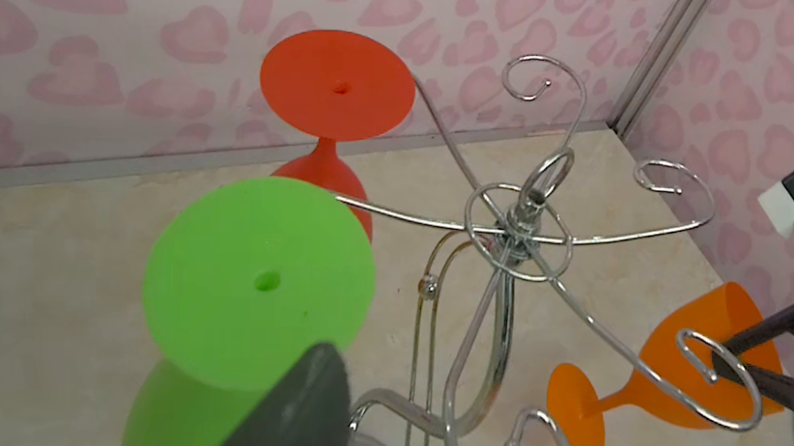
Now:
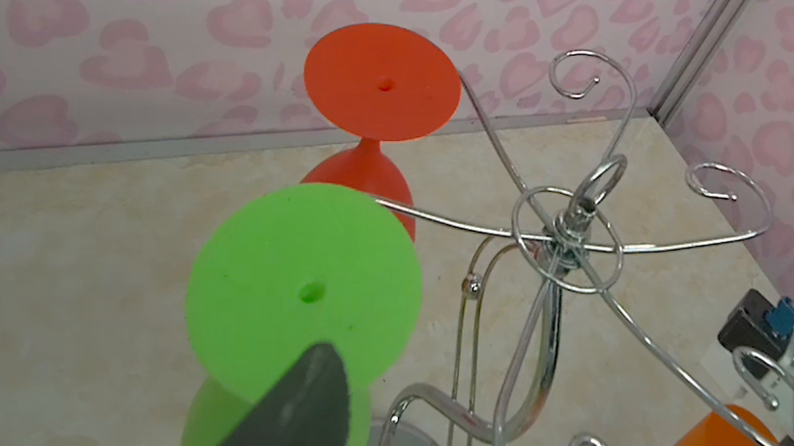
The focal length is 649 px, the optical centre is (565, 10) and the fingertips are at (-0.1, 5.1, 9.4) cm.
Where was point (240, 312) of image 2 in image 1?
[196, 300]
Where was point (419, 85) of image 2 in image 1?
[375, 88]
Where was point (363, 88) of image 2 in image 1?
[319, 91]
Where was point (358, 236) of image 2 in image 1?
[314, 229]
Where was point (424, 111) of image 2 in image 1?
[380, 112]
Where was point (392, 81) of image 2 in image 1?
[348, 84]
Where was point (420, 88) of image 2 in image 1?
[376, 90]
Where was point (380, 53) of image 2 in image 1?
[335, 57]
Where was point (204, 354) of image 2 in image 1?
[160, 340]
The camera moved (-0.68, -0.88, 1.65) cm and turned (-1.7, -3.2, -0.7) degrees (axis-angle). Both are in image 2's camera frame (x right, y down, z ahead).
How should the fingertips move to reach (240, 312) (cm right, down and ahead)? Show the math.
In image 1: (196, 300)
Lens distortion: small
Corrected for the turn = (196, 300) rotated by (1.7, 3.2, 0.7) degrees = (243, 265)
Parallax in y = 265 - 312 = -47 px
Pixels from centre = 265 - 10 = 255 px
Depth = (focal length × move down - pixels from centre × move ahead) / parallax = (649 × (-0.88) - 255 × 1.65) / (-47) = (-571.12 - 420.75) / (-47) = -991.87 / (-47) = 21.1 cm
Right of the camera ≈ -10.5 cm
Down from the camera ≈ 9.2 cm
Offset = (right, down, depth) - fingertips = (-10.5, 9.2, 21.1) - (-0.1, 5.1, 9.4) = (-10.4, 4.1, 11.7) cm
Between the fingers? no
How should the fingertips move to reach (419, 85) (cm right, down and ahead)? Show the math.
In image 1: (375, 88)
Lens distortion: small
Corrected for the turn = (375, 88) rotated by (1.7, 3.2, 0.7) degrees = (413, 65)
Parallax in y = 65 - 85 = -20 px
Pixels from centre = 65 - 10 = 55 px
Depth = (focal length × move down - pixels from centre × move ahead) / parallax = (649 × (-0.88) - 55 × 1.65) / (-20) = (-571.12 - 90.75) / (-20) = -661.87 / (-20) = 33.1 cm
Right of the camera ≈ -7.4 cm
Down from the camera ≈ 3.6 cm
Offset = (right, down, depth) - fingertips = (-7.4, 3.6, 33.1) - (-0.1, 5.1, 9.4) = (-7.3, -1.5, 23.7) cm
Between the fingers? no
